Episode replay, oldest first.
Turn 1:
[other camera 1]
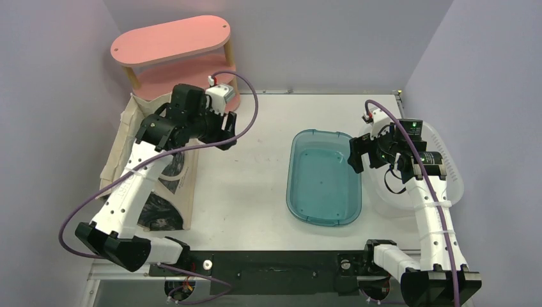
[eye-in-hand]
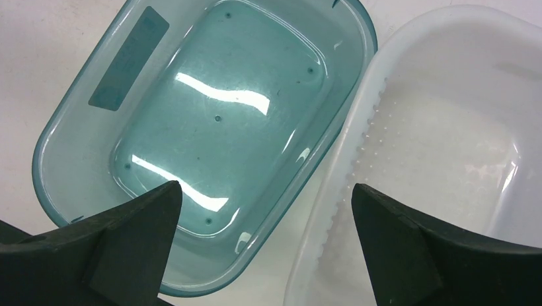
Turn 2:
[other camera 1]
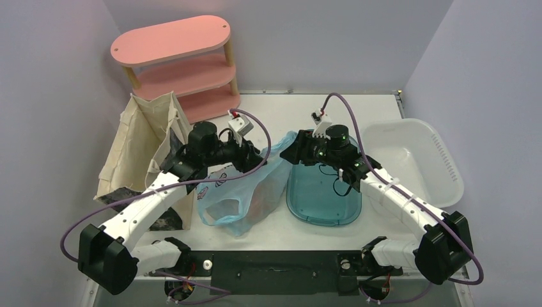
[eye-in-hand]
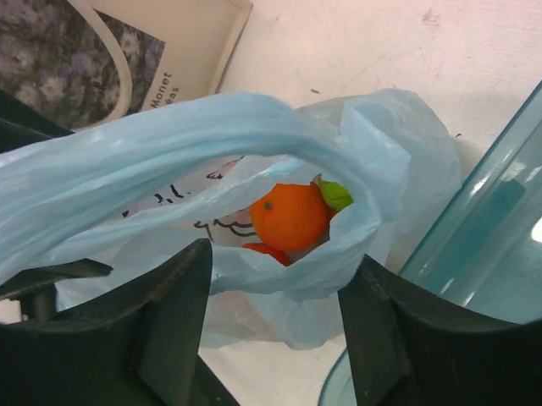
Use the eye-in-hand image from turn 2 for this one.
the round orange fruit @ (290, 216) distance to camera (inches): 12.8
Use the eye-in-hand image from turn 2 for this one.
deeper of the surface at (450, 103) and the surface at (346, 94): surface at (346, 94)
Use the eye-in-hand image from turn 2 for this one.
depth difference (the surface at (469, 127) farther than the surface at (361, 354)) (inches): 7.6
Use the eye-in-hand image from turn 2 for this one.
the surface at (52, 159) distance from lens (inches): 4.0
